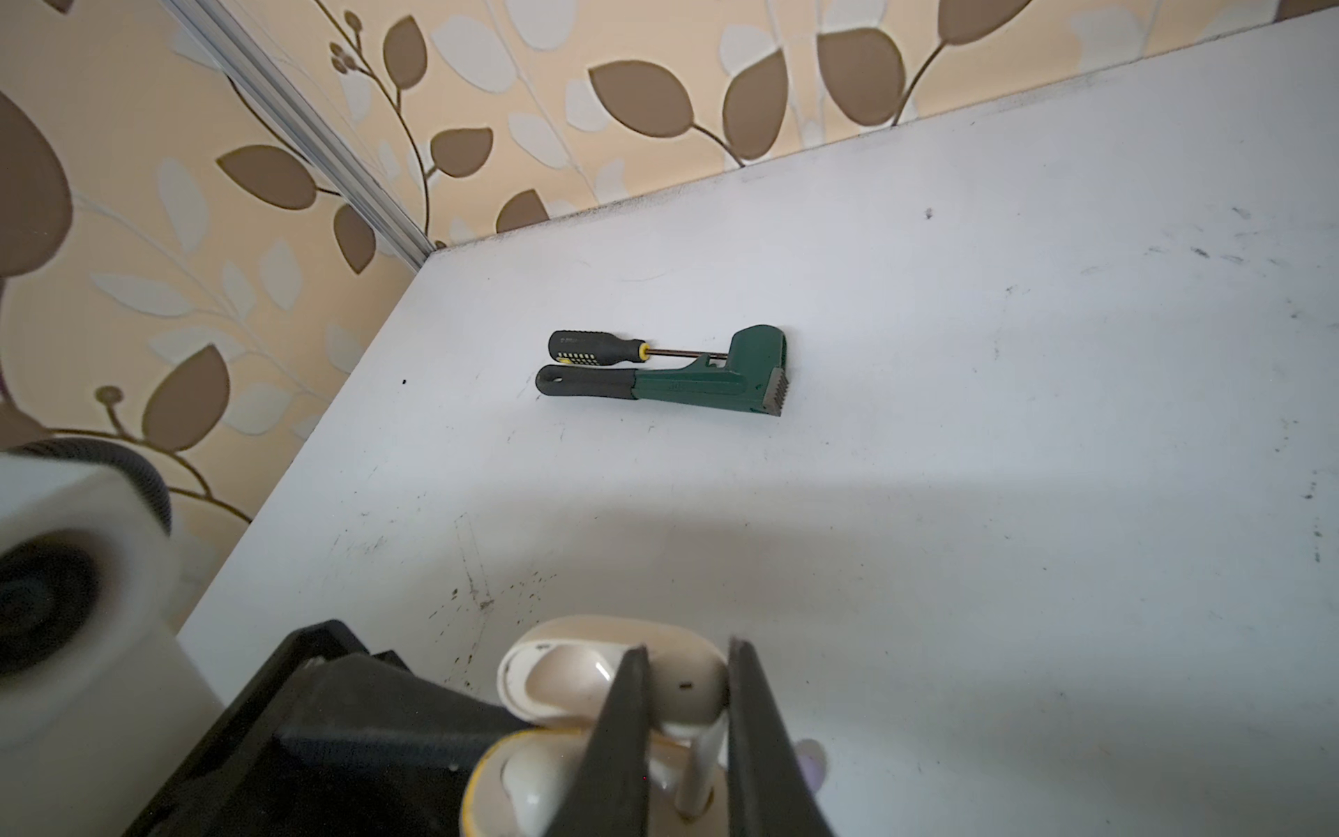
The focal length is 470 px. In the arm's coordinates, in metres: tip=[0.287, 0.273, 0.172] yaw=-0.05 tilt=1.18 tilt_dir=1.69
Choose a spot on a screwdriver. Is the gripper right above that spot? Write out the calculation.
Screwdriver: at (574, 347)
Going straight down, the gripper lands at: (683, 676)
Offset right in the picture ≈ -0.154 m
Offset up in the picture ≈ 0.272 m
Picture right, in the arm's axes = (cos(yaw), sin(yaw)) = (cos(-0.05), sin(-0.05)) = (0.999, -0.050)
Picture up, in the arm's axes = (-sin(yaw), cos(yaw)) = (0.050, 0.999)
Move = offset right × picture right + offset up × picture up = -0.154 × (0.999, -0.050) + 0.272 × (0.050, 0.999) = (-0.140, 0.279) m
Target = tip + move = (0.287, 0.273) + (-0.140, 0.279) = (0.147, 0.552) m
Length of the move = √((-0.140)² + 0.279²) = 0.312 m
Lined up (within 0.02 m)? 0.312 ≥ 0.02, so no
